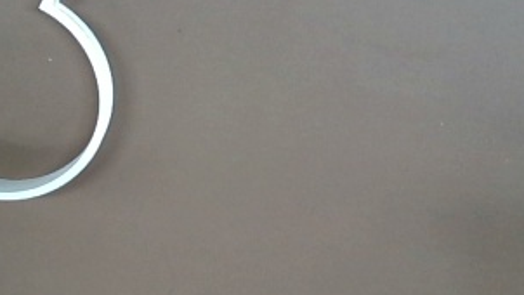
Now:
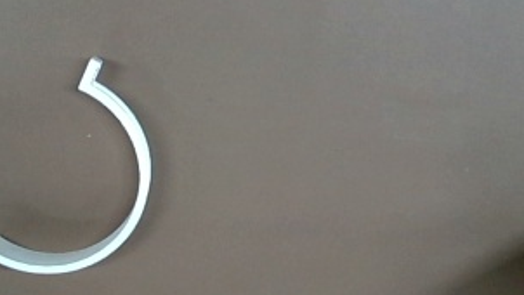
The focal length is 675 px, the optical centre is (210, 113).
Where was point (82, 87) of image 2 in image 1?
[44, 7]
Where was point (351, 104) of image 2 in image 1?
[327, 46]
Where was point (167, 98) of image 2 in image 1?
[134, 25]
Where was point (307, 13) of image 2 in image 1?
out of view
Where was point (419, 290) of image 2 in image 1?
[381, 244]
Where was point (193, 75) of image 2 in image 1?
[163, 3]
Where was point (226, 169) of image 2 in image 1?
[191, 104]
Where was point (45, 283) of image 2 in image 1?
out of view
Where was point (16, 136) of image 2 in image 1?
out of view
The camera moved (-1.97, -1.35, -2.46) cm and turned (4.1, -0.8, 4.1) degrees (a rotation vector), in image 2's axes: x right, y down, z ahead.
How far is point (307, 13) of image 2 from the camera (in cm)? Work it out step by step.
Same point in image 1: out of view, so can't triangulate
Depth by eye ≈ 53.2 cm
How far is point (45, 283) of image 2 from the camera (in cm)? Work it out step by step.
Same point in image 1: out of view, so can't triangulate
Depth by eye ≈ 56.0 cm
